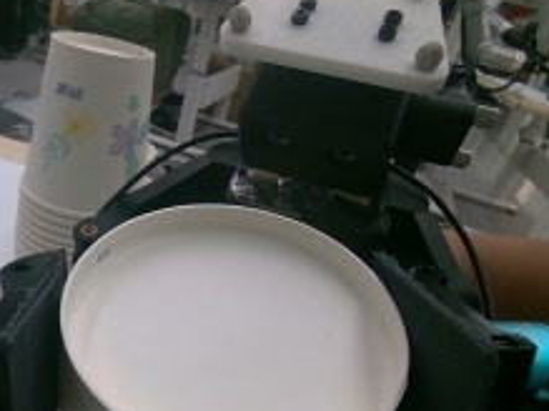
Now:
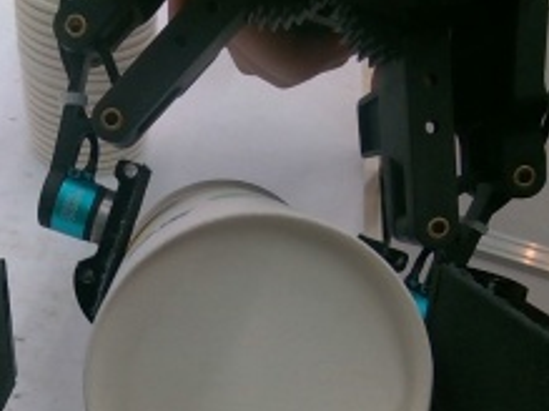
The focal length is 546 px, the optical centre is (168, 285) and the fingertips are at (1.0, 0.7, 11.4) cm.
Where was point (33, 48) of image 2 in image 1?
[31, 239]
